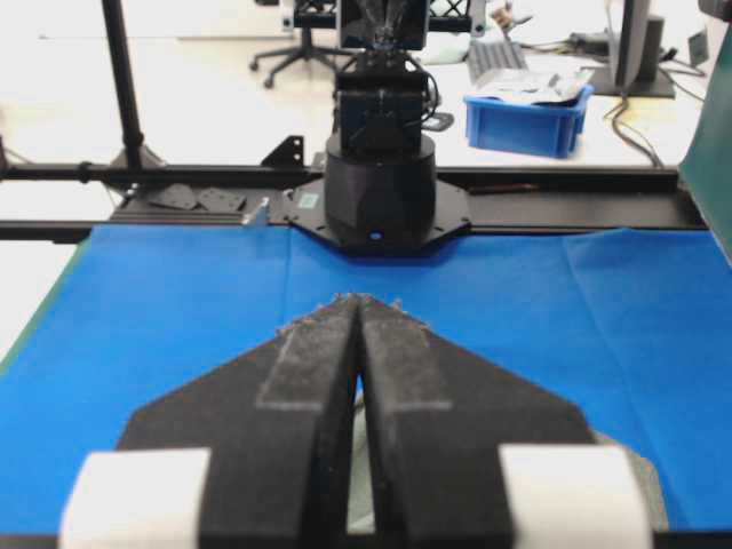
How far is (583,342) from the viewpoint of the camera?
0.639m

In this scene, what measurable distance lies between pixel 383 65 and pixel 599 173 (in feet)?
1.136

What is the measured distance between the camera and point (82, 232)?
2.704 feet

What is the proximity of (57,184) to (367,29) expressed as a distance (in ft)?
1.632

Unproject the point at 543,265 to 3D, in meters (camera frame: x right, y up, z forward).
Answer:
(0.182, 0.019, 0.748)

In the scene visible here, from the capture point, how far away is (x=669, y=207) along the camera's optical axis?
87.8cm

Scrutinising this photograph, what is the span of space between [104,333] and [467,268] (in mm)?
347

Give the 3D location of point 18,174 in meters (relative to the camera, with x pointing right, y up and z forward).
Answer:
(-0.439, 0.141, 0.945)

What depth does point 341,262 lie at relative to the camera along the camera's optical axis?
74.8 centimetres

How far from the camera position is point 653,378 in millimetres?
599

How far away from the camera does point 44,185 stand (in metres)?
0.952

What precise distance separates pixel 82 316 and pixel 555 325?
0.421 m

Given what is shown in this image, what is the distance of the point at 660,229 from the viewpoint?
827 mm

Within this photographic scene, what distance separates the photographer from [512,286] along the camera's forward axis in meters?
0.713

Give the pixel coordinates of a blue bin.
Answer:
(526,114)
